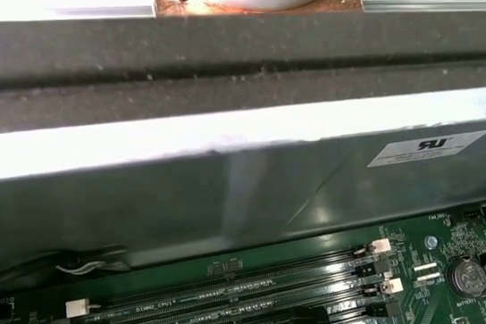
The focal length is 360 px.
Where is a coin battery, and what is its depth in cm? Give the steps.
Location: (465, 275)
Edge pixels: (457, 259), (476, 297)
Size in pixels = √((476 - 457)² + (297 - 259)²) = 42 px
True size ≈ 2.2 cm
Distance from the camera = focal length × true size / size in pixels = 360 × 2.2 / 42 = 18.9 cm
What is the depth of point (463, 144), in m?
0.10
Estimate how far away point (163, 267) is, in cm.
17.3
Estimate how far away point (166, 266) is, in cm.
17.4
